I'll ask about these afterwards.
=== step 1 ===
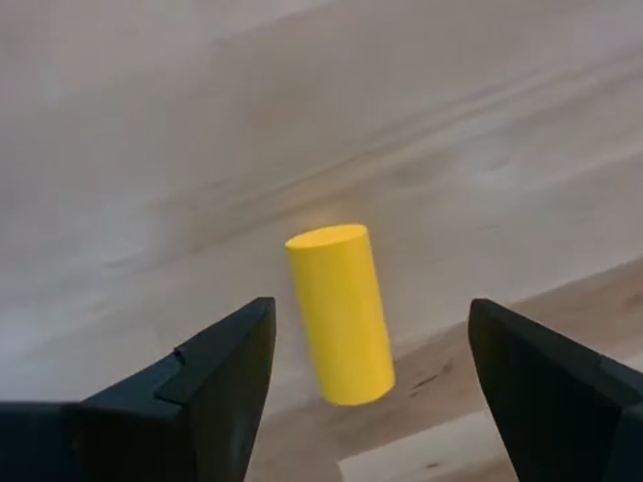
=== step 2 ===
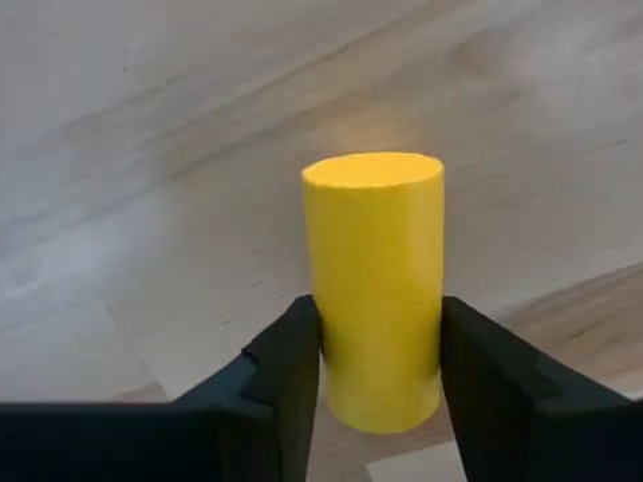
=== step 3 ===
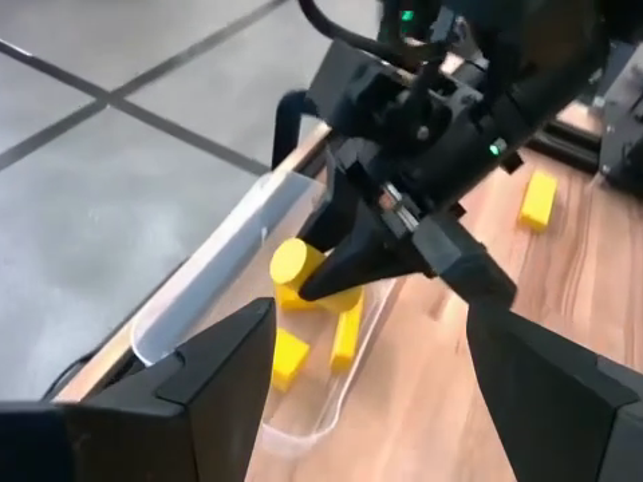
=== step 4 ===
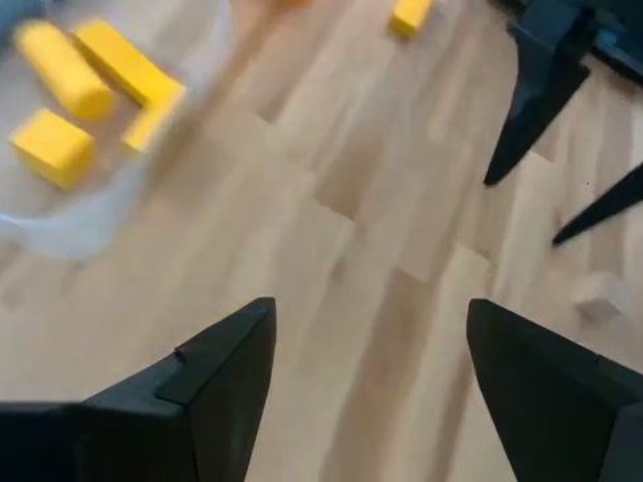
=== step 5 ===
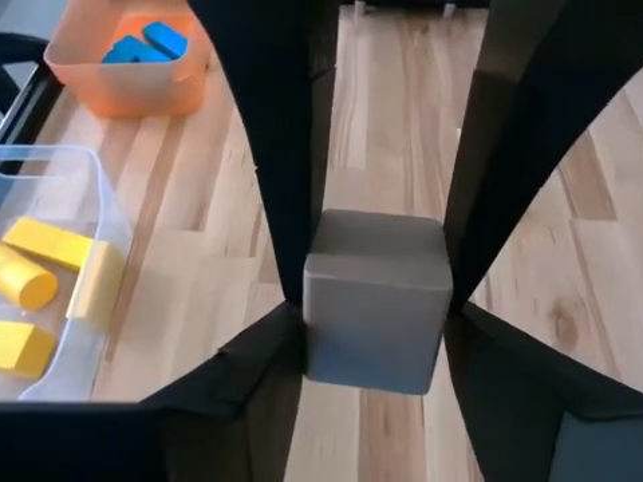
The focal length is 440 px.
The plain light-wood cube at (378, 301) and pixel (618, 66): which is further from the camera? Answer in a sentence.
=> It's the plain light-wood cube at (378, 301).
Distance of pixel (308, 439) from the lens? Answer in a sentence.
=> It's roughly 11.1 inches from the lens.
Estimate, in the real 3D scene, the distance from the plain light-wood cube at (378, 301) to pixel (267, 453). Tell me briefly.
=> roughly 1.4 inches
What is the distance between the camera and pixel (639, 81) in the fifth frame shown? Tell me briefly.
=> Roughly 17.4 inches from the viewpoint.
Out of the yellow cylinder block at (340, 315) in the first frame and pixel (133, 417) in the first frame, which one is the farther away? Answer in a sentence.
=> The yellow cylinder block at (340, 315) in the first frame, it's more distant.
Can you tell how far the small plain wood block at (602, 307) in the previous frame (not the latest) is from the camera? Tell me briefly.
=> Approximately 14.0 inches.
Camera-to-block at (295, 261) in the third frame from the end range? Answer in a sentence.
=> The block at (295, 261) in the third frame from the end sits about 10.9 inches away.
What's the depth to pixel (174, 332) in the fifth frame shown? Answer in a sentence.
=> That's 12.7 inches.
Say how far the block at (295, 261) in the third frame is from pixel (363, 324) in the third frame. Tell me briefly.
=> About 5.1 inches apart.
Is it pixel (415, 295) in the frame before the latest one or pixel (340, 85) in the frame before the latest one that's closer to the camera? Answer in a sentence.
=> Pixel (415, 295) in the frame before the latest one is nearer.
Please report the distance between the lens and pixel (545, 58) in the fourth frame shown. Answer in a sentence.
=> Its depth is about 7.5 inches.
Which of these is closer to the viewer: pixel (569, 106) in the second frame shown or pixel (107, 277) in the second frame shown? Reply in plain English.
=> Pixel (569, 106) in the second frame shown, by the look of it.
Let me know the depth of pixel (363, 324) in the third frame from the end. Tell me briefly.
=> Maybe 14.9 inches.
